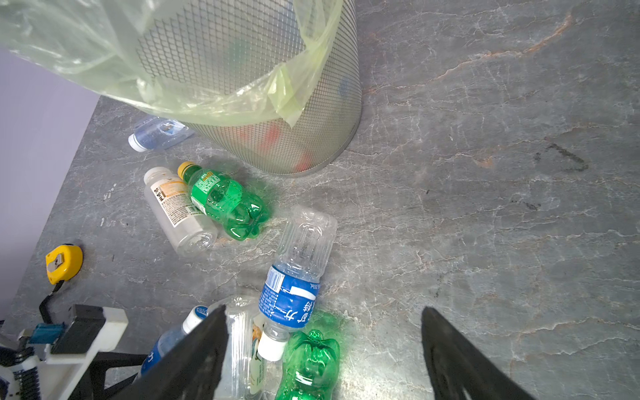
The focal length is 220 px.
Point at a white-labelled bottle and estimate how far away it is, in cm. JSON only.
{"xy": [190, 228], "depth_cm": 30.8}
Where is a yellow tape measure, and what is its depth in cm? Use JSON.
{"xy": [63, 260], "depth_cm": 39.9}
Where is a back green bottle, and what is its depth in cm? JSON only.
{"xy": [221, 197], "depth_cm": 29.9}
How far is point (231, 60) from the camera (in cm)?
13.6
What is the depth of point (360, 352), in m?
0.264
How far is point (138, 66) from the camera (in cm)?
12.1
